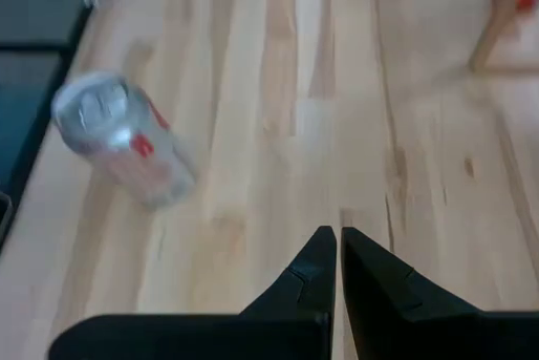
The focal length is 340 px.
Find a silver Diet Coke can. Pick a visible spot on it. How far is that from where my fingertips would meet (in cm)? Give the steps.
Where the fingertips would meet: at (343, 244), depth ≈ 10.9 cm
Silver Diet Coke can: at (111, 125), depth ≈ 22.8 cm
Ahead = object depth - fingertip depth = 22.8 - 10.9 = 11.9 cm
Right of the fingertips ≈ -14.4 cm
Down from the fingertips ≈ -5.9 cm
Distance = sqrt(ahead^2 + right^2 + down^2) = sqrt(11.9^2 + (-14.4)^2 + (-5.9)^2) = 19.6 cm
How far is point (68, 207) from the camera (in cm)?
33.3
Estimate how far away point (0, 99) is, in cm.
39.1
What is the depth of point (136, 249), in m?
0.314
